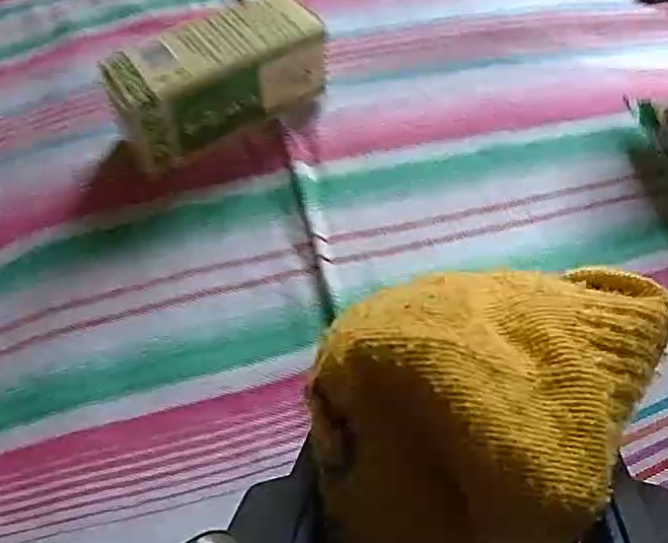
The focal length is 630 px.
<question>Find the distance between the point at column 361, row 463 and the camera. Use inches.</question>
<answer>3.5 in</answer>
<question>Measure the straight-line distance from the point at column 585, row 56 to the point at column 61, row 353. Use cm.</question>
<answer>23.1 cm</answer>
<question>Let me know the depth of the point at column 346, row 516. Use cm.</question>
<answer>9.2 cm</answer>
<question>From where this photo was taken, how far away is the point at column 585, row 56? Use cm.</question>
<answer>24.2 cm</answer>
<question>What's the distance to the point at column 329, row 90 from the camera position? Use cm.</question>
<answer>22.4 cm</answer>
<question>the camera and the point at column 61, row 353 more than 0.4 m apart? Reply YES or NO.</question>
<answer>NO</answer>
